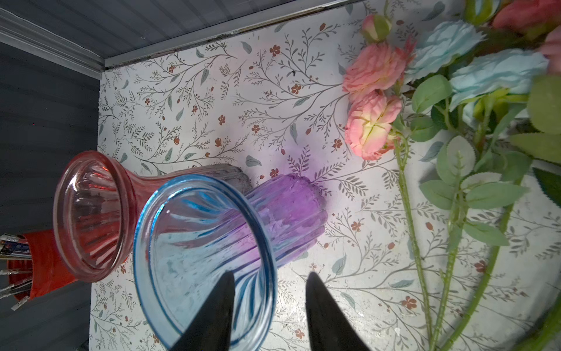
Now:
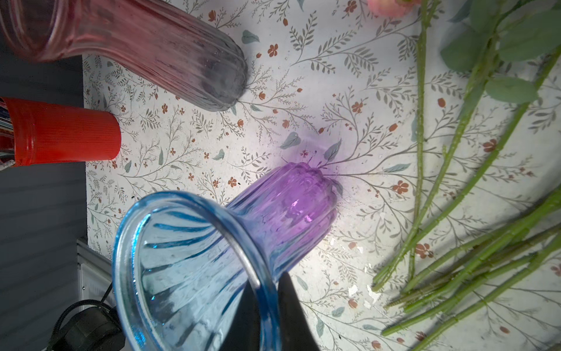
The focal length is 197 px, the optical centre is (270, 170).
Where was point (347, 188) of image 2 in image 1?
[359, 302]
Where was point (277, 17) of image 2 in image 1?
[275, 147]
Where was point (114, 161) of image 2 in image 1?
[122, 266]
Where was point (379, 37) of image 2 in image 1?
[365, 169]
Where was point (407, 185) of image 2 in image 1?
[414, 301]
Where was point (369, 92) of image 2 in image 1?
[364, 213]
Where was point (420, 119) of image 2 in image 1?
[414, 240]
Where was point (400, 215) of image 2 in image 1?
[415, 331]
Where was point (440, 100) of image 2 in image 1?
[427, 224]
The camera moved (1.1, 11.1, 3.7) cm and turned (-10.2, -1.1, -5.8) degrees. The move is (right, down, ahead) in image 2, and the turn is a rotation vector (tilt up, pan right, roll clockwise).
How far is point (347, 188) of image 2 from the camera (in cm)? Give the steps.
In image 1: (359, 302)
Lens distortion: small, but non-square pixels can throw off triangulation
Estimated depth ≈ 26.4 cm
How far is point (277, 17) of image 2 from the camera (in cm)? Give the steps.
In image 1: (275, 147)
Lens distortion: small, but non-square pixels can throw off triangulation
Estimated depth ≈ 27.8 cm
